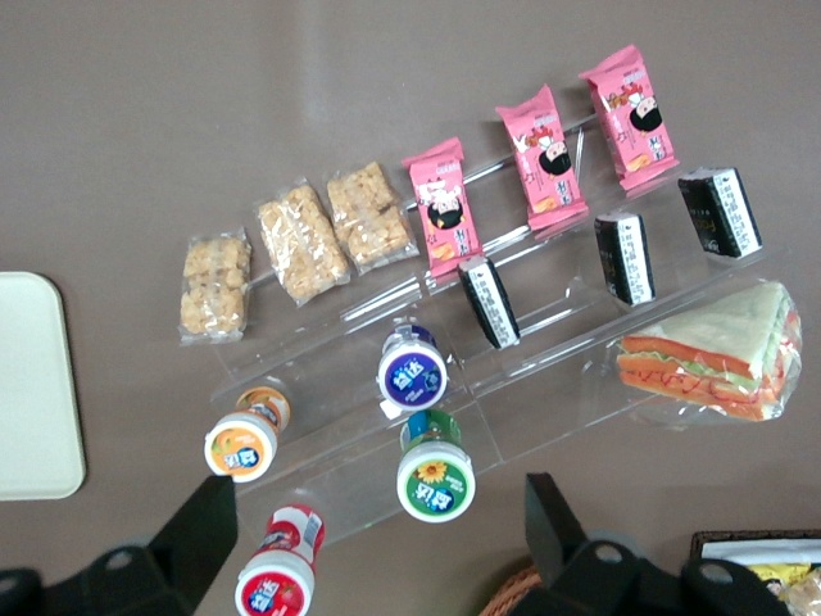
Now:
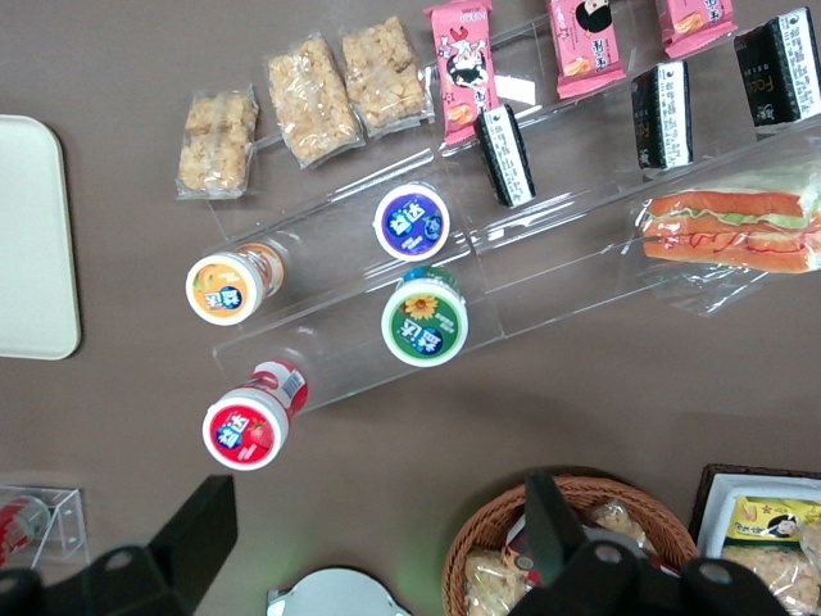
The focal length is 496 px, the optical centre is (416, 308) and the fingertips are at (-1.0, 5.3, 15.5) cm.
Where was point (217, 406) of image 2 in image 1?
[248, 574]
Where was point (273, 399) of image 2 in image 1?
[299, 559]
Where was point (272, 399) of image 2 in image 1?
[298, 559]
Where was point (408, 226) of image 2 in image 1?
[410, 382]
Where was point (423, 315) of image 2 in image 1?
[435, 479]
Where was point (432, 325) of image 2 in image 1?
[444, 486]
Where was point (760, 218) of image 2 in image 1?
[718, 375]
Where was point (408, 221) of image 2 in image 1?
[409, 377]
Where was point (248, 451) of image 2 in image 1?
[279, 612]
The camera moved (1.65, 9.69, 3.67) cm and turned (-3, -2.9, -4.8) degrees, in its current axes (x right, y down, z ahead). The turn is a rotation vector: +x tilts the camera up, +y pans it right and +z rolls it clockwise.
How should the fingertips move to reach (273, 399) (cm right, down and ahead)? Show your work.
In image 1: (299, 559)
Lens distortion: small
With the camera's turn undone = (299, 559) rotated by (3, 2.9, 4.8) degrees = (309, 515)
Disparity in y = 515 - 399 = 116 px
Pixels from centre = 515 - 308 = 207 px
Depth = (focal length * move down - pixels from centre * move ahead) / disparity = (496 * 9.69 - 207 * 3.67) / 116 = (4806.24 - 759.69) / 116 = 4046.55 / 116 = 34.9 cm
Right of the camera = (x - centre x) * depth / focal length = (273 - 416) * 34.9 / 496 = -10.1 cm
Down from the camera = (y - centre y) * depth / focal length = (399 - 308) * 34.9 / 496 = 6.4 cm
From the fingertips = (right, down, depth) - fingertips = (-10.1, 6.4, 34.9) - (-1.0, 5.3, 15.5) = (-9.1, 1.1, 19.4) cm
Would closing now pinch that exact spot? no
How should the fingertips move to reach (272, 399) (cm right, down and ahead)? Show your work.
In image 1: (298, 559)
Lens distortion: small
With the camera's turn undone = (298, 559) rotated by (3, 2.9, 4.8) degrees = (308, 515)
Disparity in y = 515 - 399 = 116 px
Pixels from centre = 515 - 308 = 207 px
Depth = (focal length * move down - pixels from centre * move ahead) / disparity = (496 * 9.69 - 207 * 3.67) / 116 = (4806.24 - 759.69) / 116 = 4046.55 / 116 = 34.9 cm
Right of the camera = (x - centre x) * depth / focal length = (272 - 416) * 34.9 / 496 = -10.1 cm
Down from the camera = (y - centre y) * depth / focal length = (399 - 308) * 34.9 / 496 = 6.4 cm
From the fingertips = (right, down, depth) - fingertips = (-10.1, 6.4, 34.9) - (-1.0, 5.3, 15.5) = (-9.1, 1.1, 19.4) cm
Would closing now pinch that exact spot? no
